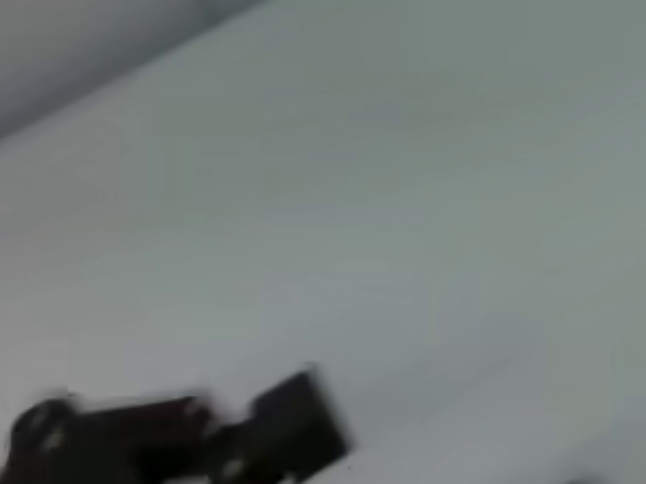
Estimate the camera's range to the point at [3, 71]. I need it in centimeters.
70.6 cm.

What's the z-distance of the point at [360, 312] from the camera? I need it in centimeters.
52.8 cm.

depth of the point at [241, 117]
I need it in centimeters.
65.3 cm.

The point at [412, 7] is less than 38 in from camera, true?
Yes.

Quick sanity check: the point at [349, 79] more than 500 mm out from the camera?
Yes.

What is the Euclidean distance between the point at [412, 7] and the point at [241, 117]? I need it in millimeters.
107 mm.

